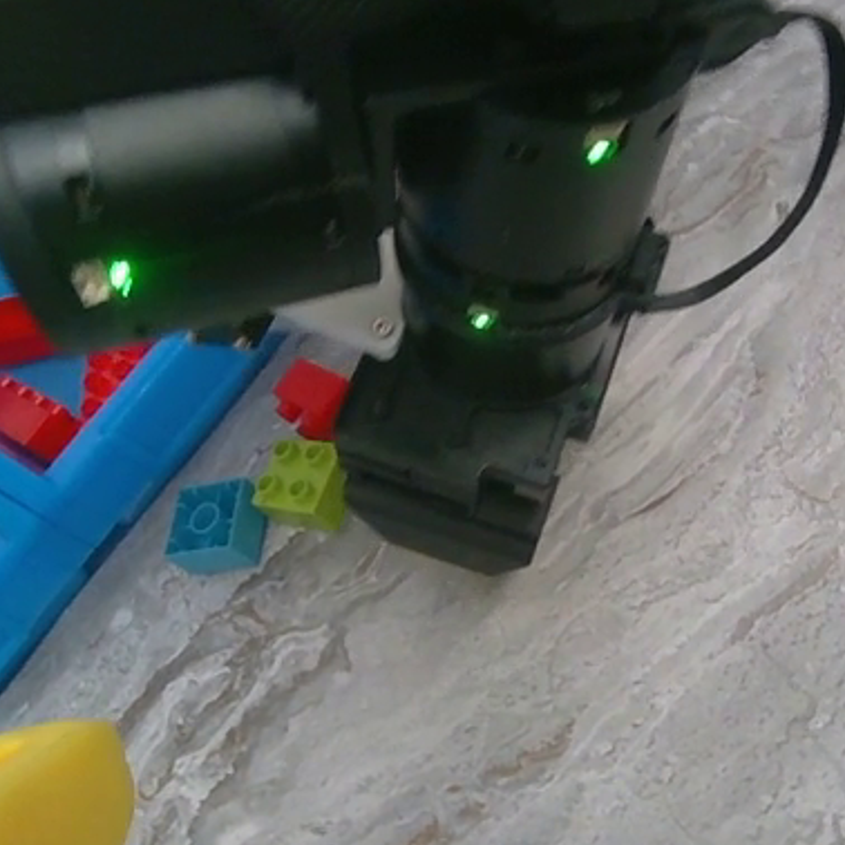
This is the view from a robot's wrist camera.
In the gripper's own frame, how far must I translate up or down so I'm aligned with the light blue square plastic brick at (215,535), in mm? down by 114 millimetres
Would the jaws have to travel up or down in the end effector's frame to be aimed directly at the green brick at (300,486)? down
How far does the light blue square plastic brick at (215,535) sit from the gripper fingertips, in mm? ~292 millimetres
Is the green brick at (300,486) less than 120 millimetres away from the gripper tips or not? no
